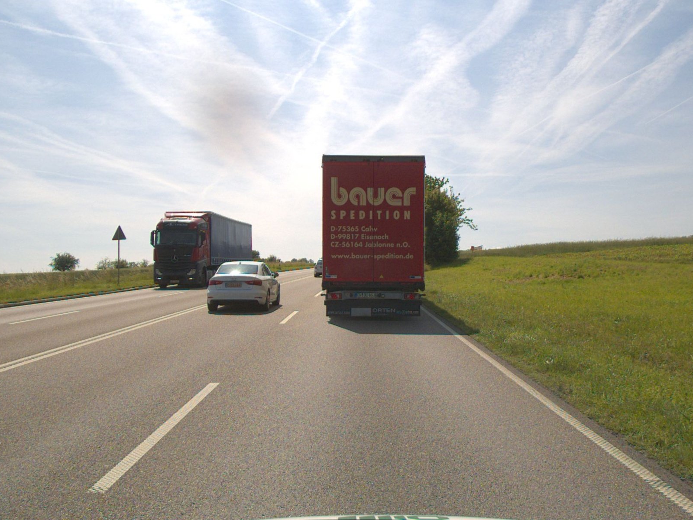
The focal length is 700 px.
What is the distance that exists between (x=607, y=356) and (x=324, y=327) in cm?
690

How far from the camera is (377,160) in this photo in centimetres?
1690

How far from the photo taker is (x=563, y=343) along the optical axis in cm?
1175

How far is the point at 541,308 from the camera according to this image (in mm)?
20099

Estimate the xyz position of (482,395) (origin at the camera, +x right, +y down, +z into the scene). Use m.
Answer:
(1.54, 1.46, 7.88)

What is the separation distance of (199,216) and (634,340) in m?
31.1

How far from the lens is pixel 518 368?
32.2ft

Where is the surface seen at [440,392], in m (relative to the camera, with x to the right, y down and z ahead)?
(1.08, 1.45, 8.04)

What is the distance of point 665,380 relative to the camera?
8505 millimetres

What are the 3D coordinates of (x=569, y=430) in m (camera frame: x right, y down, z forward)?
(2.03, 1.47, 6.34)

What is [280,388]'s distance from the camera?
830 cm

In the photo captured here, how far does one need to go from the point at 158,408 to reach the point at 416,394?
9.09 ft

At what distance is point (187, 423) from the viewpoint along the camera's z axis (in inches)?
260

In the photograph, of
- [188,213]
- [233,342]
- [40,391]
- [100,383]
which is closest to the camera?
[40,391]

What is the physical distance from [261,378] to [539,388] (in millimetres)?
3447

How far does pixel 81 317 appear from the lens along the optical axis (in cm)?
1854

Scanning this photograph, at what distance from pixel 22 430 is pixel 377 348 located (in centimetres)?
660

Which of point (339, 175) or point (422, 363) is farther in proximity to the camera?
point (339, 175)

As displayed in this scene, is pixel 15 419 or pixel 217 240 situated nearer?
pixel 15 419

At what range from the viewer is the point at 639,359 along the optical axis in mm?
11011

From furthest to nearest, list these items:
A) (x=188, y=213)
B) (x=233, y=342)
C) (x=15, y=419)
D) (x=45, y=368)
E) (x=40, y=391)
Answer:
(x=188, y=213) → (x=233, y=342) → (x=45, y=368) → (x=40, y=391) → (x=15, y=419)

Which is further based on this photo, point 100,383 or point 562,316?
point 562,316

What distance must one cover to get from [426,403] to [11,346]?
8.42 meters
